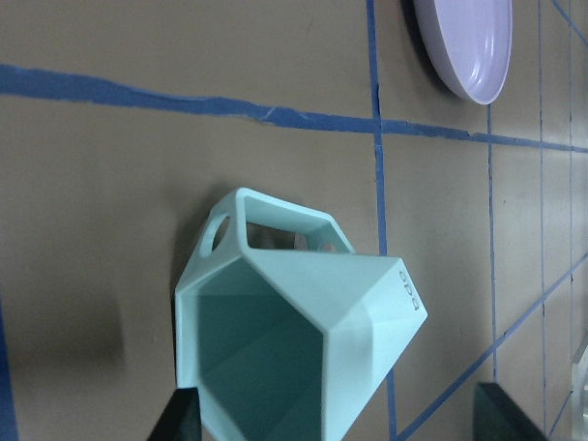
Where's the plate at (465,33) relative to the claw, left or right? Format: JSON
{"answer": "right"}

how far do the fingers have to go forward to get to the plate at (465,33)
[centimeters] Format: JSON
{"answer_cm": 29.0}

